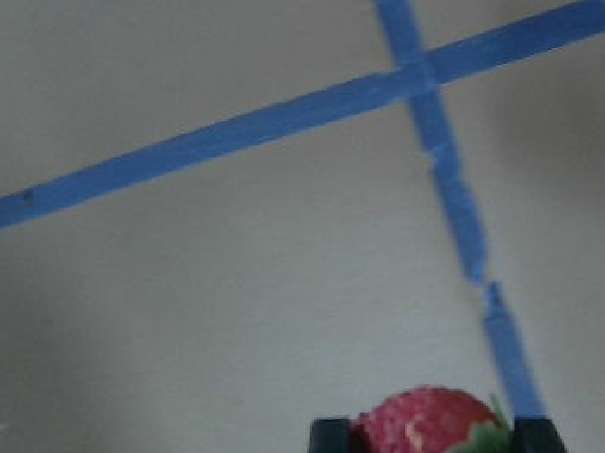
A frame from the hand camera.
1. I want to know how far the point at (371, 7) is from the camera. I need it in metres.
It's 0.217 metres away.
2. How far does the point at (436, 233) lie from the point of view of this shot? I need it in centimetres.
Close to 22.9 centimetres.
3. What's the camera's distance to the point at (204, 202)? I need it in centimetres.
The camera is 25.1 centimetres from the point at (204, 202).
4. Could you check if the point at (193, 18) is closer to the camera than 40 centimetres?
Yes.
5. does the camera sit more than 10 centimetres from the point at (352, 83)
Yes.
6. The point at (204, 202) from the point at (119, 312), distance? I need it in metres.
~0.052 metres
